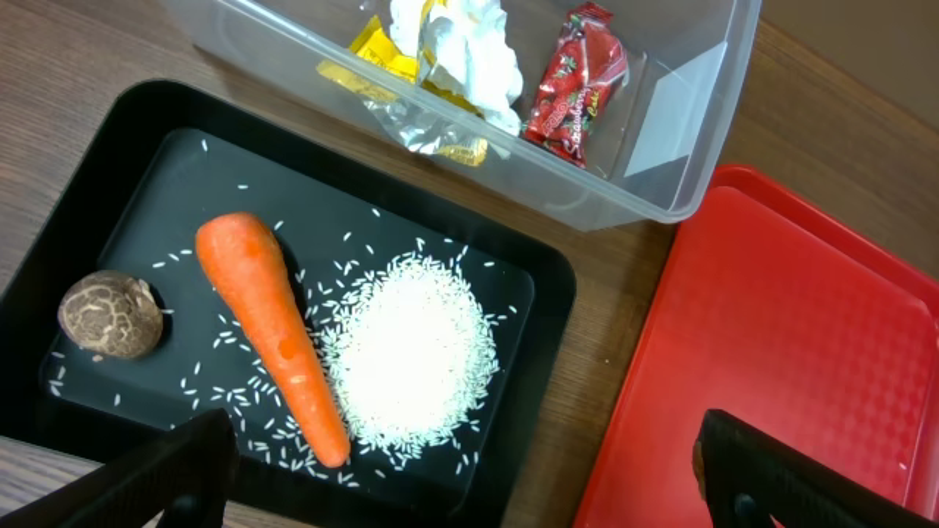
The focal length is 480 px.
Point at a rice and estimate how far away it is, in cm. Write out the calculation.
Position in the image: (411, 352)
Edge pixels: (369, 283), (451, 433)
Size in pixels = √((451 − 369)² + (433 − 283)²) = 171 px
Real size ≈ 10.7 cm
Distance from the camera = focal length × real size / size in pixels = 480 × 10.7 / 171 = 30.0 cm
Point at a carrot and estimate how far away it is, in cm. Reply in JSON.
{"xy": [272, 330], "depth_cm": 25.2}
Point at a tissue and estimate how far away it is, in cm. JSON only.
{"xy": [470, 35], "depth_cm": 29.1}
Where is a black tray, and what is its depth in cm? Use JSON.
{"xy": [88, 162], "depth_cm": 23.4}
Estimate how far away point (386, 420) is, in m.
0.289
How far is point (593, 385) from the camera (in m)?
0.331
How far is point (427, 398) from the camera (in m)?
0.297
